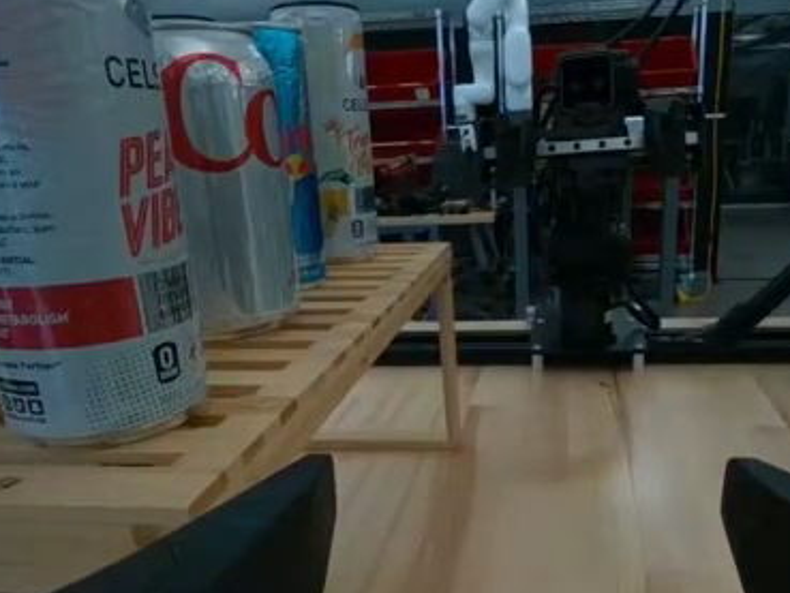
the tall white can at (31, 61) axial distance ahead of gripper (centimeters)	8.2
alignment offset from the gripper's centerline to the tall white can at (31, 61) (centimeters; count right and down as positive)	-11.8, -7.0
